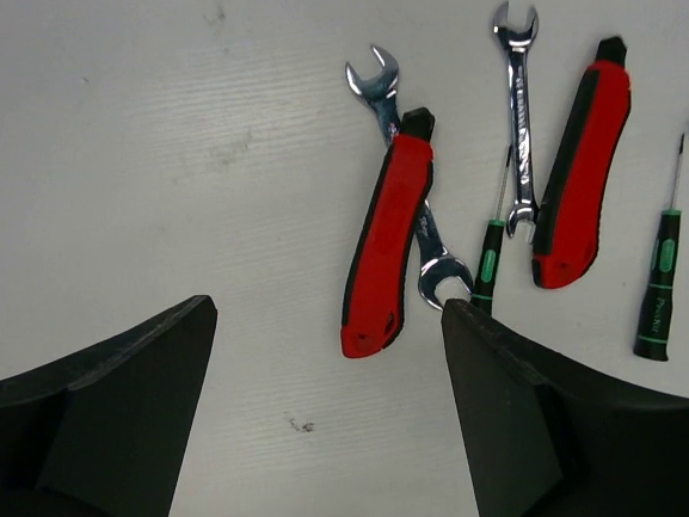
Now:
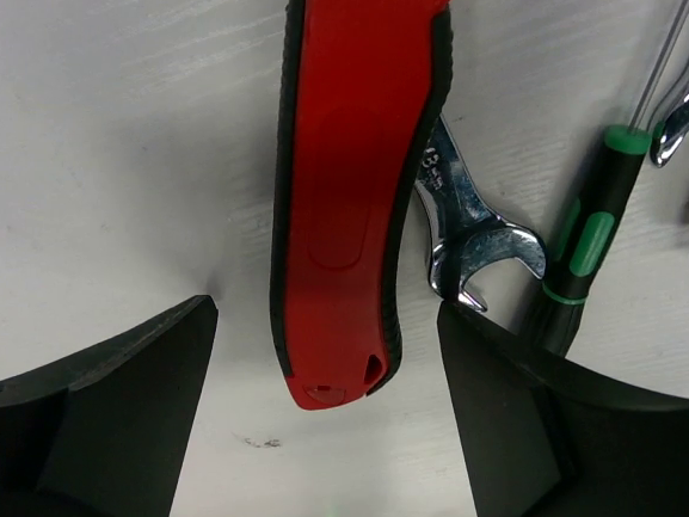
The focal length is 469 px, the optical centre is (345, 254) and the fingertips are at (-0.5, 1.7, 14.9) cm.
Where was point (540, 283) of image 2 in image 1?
[470, 291]
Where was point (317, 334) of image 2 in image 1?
[368, 292]
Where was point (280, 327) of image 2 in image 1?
[351, 281]
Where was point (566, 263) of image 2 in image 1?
[479, 276]
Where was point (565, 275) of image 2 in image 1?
[480, 283]
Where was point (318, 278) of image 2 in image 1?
[375, 256]
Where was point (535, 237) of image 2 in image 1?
[466, 266]
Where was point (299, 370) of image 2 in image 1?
[351, 319]
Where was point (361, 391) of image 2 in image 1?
[381, 342]
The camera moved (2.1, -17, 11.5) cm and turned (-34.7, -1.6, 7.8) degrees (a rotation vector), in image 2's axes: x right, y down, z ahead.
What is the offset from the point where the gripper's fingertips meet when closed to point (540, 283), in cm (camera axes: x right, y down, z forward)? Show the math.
Same point in image 1: (470, 291)
Lens distortion: small
With the camera's turn undone = (470, 291) rotated by (34.7, 1.6, -7.8) degrees = (489, -43)
Shift in y = -43 − 283 = -326 px
Pixels from centre = -43 − 254 = -297 px
Depth = (focal length × move down − pixels from centre × move ahead) ÷ shift = (469 × (-17) − (-297) × 11.5) ÷ (-326) = (-7973 − (-3415.5)) ÷ (-326) = -4557.5 ÷ (-326) = 14.0 cm
Right of the camera = (x − centre x) × depth ÷ focal length = (540 − 345) × 14.0 ÷ 469 = 5.8 cm
Down from the camera = (y − centre y) × depth ÷ focal length = (283 − 254) × 14.0 ÷ 469 = 0.9 cm
Offset = (right, down, depth) − fingertips = (5.8, 0.9, 14.0) − (-0.5, 1.7, 14.9) = (6.3, -0.8, -0.9) cm
Between the fingers? no
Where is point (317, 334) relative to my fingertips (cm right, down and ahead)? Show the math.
Same point in image 1: (368, 292)
Lens distortion: small
With the camera's turn undone = (368, 292) rotated by (34.7, 1.6, -7.8) degrees = (370, -22)
Shift in y = -22 − 334 = -356 px
Pixels from centre = -22 − 254 = -276 px
Depth = (focal length × move down − pixels from centre × move ahead) ÷ shift = (469 × (-17) − (-276) × 11.5) ÷ (-356) = (-7973 − (-3174)) ÷ (-356) = -4799 ÷ (-356) = 13.5 cm
Right of the camera = (x − centre x) × depth ÷ focal length = (317 − 345) × 13.5 ÷ 469 = -0.8 cm
Down from the camera = (y − centre y) × depth ÷ focal length = (334 − 254) × 13.5 ÷ 469 = 2.3 cm
Offset = (right, down, depth) − fingertips = (-0.8, 2.3, 13.5) − (-0.5, 1.7, 14.9) = (-0.3, 0.6, -1.4) cm
Between the fingers? yes
